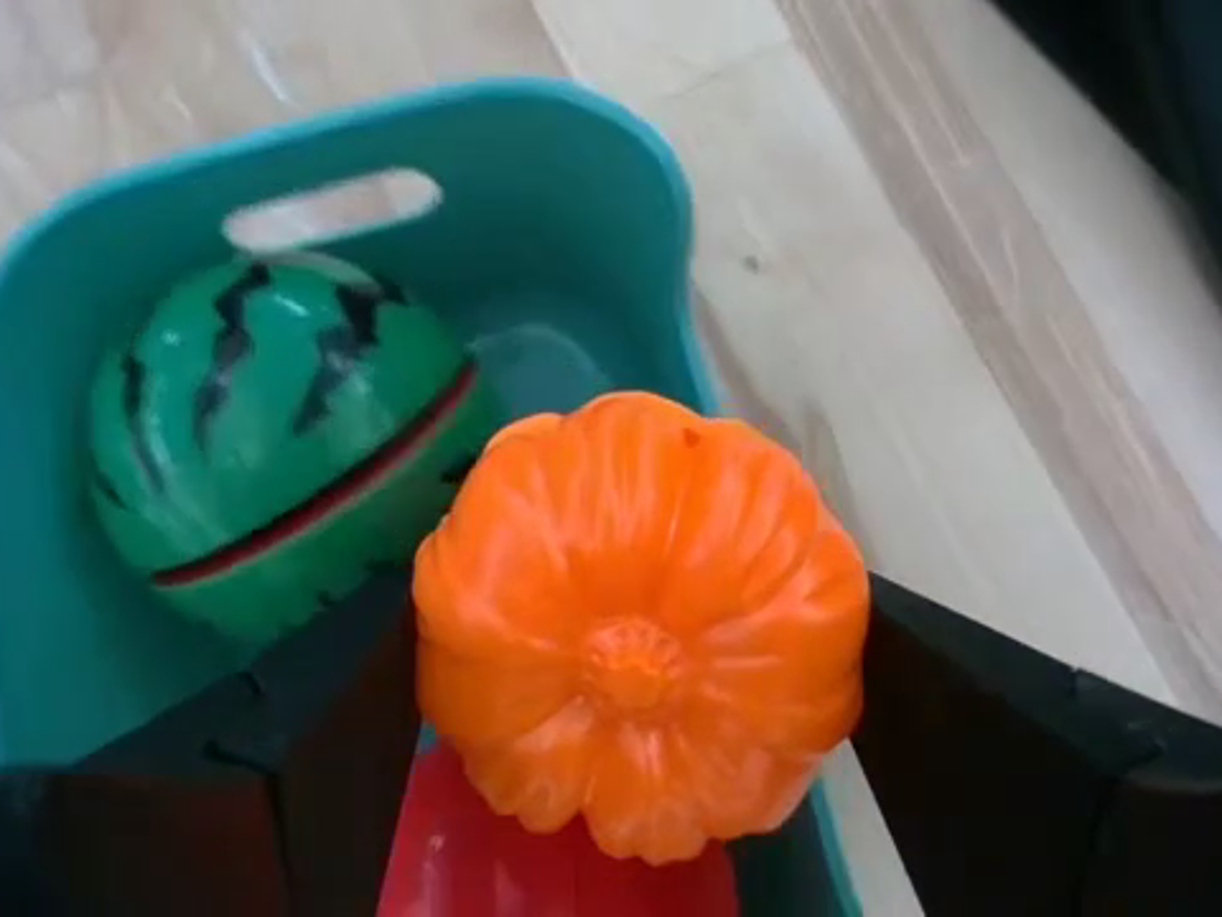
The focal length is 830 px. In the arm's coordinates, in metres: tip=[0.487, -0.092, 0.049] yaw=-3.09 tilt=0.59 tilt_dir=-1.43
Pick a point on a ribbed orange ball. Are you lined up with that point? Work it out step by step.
Ribbed orange ball: pixel (635, 622)
Going straight down, the gripper lands at: (640, 610)
Offset right in the image ~ -0.001 m
Offset up in the image ~ -0.003 m
Image right, in the arm's axes = (cos(yaw), sin(yaw)) = (cos(-3.09), sin(-3.09)) = (-0.999, -0.052)
Image up, in the arm's axes = (-sin(yaw), cos(yaw)) = (0.052, -0.999)
Move = offset right * image right + offset up * image up = -0.001 * (-0.999, -0.052) + (-0.003) * (0.052, -0.999) = (0.001, 0.003) m
New position = tip + move = (0.487, -0.092) + (0.001, 0.003) = (0.488, -0.089) m
Length of the move = sqrt(0.001**2 + 0.003**2) = 0.003 m
Lined up (within 0.02 m)? 0.003 < 0.02, so yes
